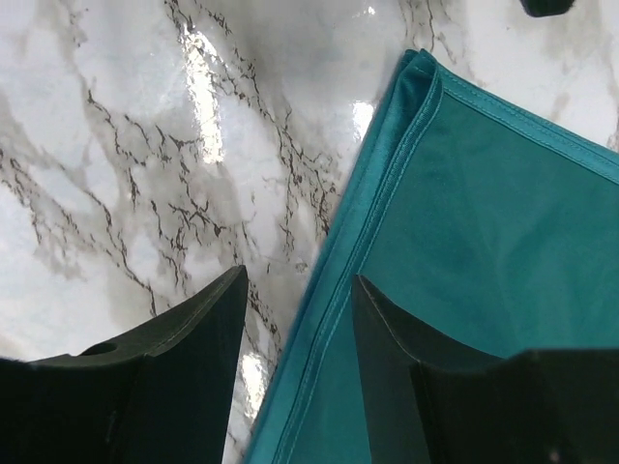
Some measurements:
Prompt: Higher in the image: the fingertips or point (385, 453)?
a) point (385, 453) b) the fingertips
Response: b)

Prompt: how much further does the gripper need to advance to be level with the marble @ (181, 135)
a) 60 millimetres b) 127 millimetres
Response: a)

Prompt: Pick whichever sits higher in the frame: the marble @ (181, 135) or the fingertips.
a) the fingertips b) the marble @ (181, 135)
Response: b)

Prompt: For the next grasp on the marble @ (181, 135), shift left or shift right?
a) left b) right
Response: a)

